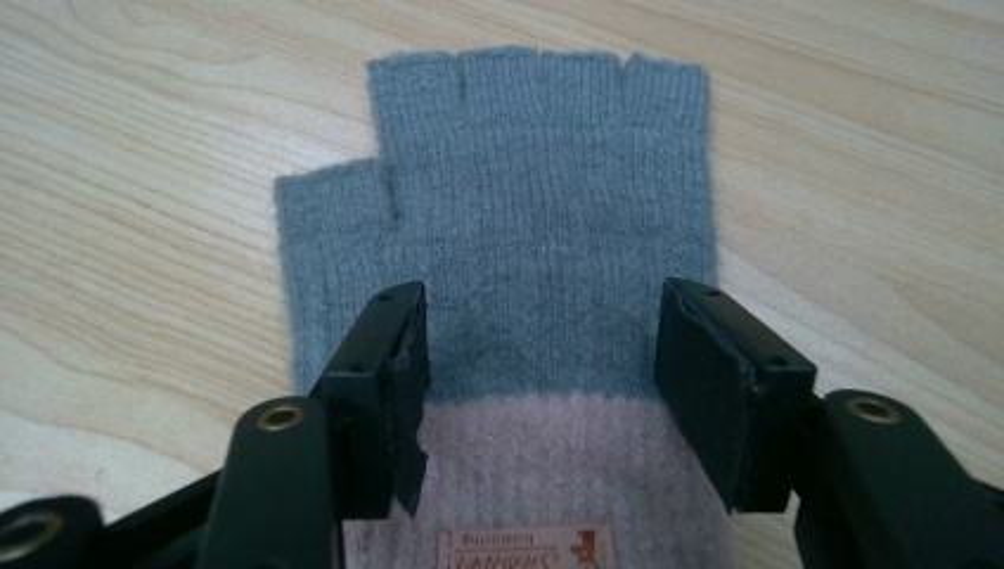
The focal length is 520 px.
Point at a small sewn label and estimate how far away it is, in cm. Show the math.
Location: (562, 546)
Edges: (439, 546), (612, 546)
Apparent size = 612 - 439 = 173 px
Physical size ~ 3.0 cm
Depth = focal length * physical size / apparent size = 520 * 3.0 / 173 = 9.0 cm
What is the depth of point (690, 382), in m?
0.083
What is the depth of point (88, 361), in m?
0.124
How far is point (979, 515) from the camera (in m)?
0.050
